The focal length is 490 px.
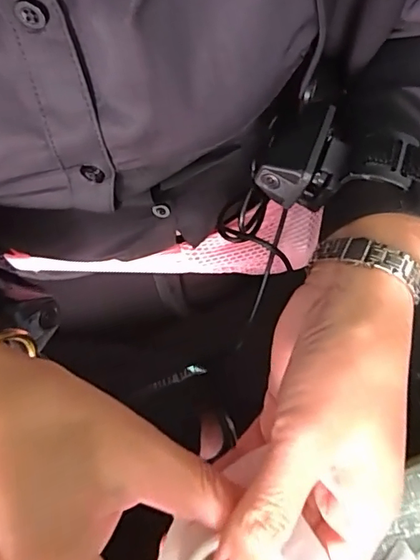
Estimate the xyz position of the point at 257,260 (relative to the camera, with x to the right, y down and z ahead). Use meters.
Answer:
(0.035, -0.018, 0.349)

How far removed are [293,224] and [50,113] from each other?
7.90 inches

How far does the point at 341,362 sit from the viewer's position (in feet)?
0.660

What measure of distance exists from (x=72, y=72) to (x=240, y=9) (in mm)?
68

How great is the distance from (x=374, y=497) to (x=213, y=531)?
6.6 cm

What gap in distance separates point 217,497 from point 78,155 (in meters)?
0.149

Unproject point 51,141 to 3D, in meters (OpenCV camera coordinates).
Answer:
(-0.062, -0.056, 0.191)

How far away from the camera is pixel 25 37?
16.4cm

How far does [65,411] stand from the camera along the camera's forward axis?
207 mm

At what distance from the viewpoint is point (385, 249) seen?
0.214 m

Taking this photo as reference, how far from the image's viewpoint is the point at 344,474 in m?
0.215

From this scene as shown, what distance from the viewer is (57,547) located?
18.0 centimetres

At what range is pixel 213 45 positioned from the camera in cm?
17.2

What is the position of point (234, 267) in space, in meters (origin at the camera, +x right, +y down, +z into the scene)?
(0.019, -0.013, 0.356)

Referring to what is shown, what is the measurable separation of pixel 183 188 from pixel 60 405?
14.2 centimetres

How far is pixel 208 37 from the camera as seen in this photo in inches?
6.63

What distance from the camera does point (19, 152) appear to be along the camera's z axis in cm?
19.3

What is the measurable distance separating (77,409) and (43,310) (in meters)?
0.087
